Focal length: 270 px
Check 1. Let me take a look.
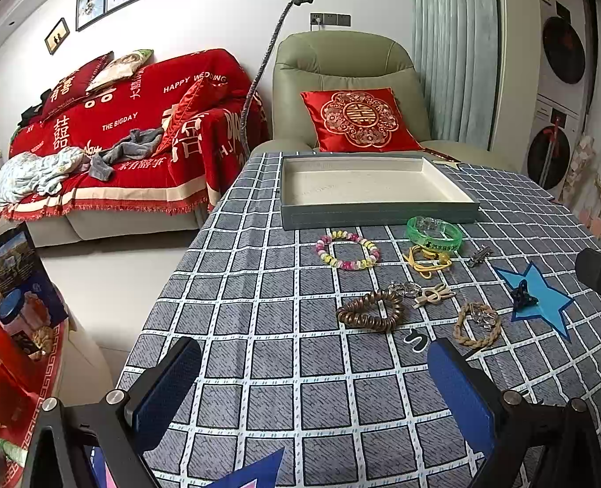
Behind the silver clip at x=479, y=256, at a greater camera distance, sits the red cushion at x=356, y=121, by 68.4cm.
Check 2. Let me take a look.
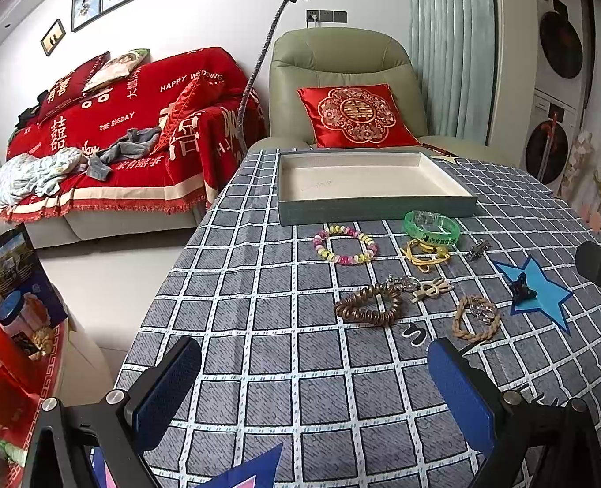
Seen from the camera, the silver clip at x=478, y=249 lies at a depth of 29.1cm.
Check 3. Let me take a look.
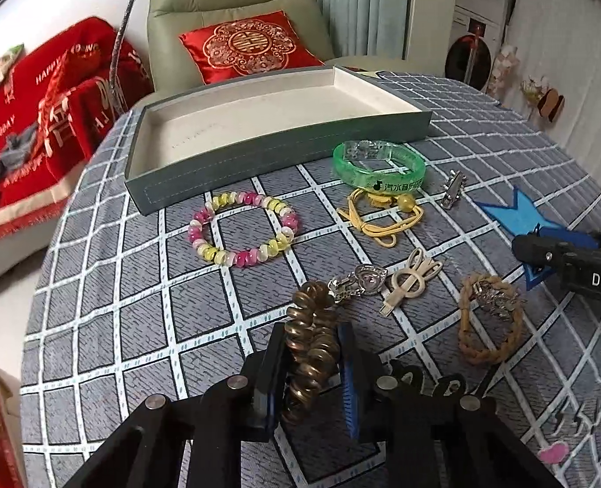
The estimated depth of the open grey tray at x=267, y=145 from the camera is 19.9cm.
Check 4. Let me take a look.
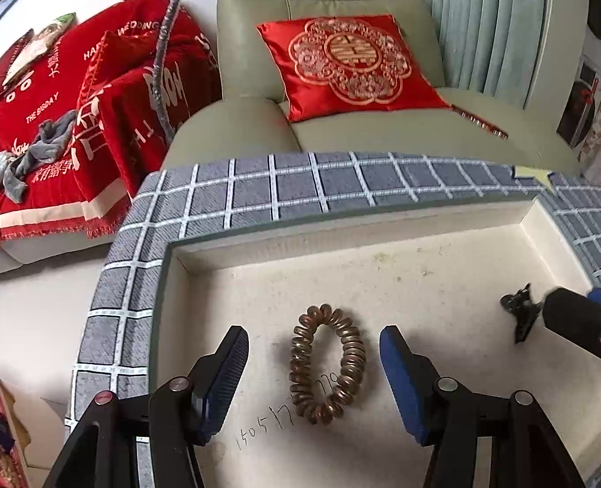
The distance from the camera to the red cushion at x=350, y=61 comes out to 54.3cm.
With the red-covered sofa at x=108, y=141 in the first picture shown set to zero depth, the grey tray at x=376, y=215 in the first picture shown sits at -102.8cm.
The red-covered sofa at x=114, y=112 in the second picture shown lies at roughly 130.8cm from the camera.
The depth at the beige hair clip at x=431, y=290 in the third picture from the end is 24.2cm.
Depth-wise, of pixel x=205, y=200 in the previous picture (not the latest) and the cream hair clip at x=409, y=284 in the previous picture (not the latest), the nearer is the cream hair clip at x=409, y=284 in the previous picture (not the latest).
